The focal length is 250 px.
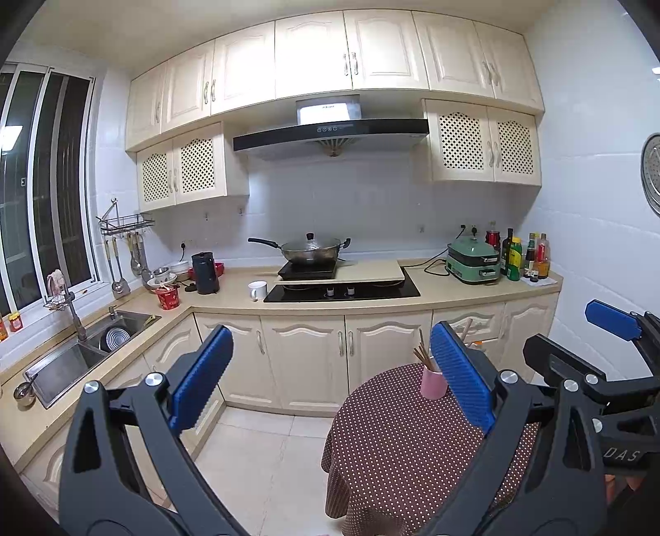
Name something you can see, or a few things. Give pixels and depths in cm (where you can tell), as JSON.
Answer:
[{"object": "hob", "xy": [342, 288], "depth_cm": 126.9}, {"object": "sink", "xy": [82, 354]}, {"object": "worktop", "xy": [433, 303], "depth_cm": 104.7}]

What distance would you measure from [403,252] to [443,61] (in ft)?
3.843

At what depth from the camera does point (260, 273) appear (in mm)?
1622

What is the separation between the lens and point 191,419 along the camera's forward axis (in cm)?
7.1

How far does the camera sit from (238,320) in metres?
1.168

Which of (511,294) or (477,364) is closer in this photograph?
(477,364)

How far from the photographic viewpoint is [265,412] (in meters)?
1.341

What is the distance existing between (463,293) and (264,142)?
115.0 cm

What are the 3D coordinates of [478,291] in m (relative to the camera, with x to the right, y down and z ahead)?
(0.721, 0.179, 1.088)

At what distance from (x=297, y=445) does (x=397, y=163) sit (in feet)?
5.747

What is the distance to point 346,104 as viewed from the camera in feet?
3.493

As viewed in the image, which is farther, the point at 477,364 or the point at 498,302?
the point at 498,302

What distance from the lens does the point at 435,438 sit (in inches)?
18.28

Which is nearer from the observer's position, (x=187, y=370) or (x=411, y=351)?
(x=187, y=370)

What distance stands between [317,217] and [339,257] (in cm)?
28.7

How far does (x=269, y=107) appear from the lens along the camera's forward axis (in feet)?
3.705

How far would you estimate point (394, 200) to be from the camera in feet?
4.990

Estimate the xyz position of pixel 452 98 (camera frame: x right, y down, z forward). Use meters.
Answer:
(0.620, -0.798, 1.012)
